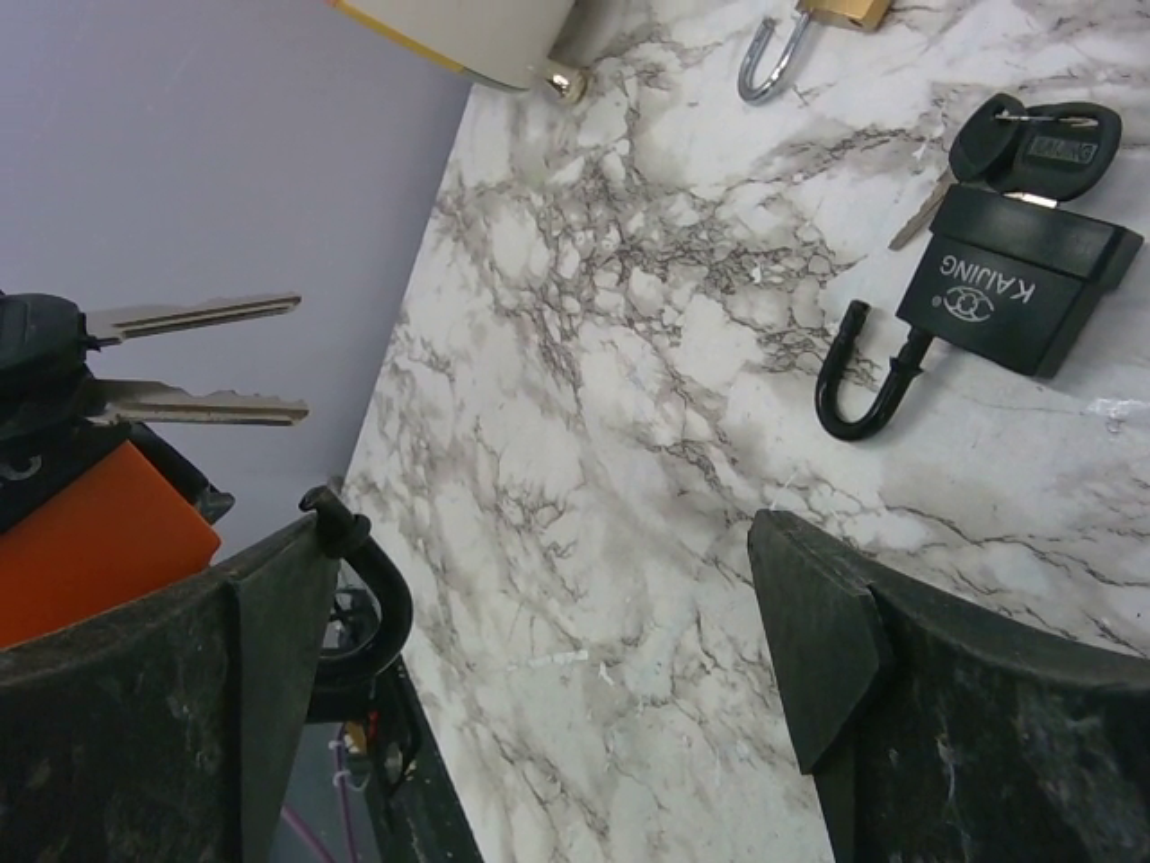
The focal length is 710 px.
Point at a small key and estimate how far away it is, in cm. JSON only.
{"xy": [1064, 157], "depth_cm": 21.3}
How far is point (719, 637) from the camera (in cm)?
32.4
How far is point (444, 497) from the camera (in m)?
0.58
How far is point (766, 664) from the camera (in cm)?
30.0
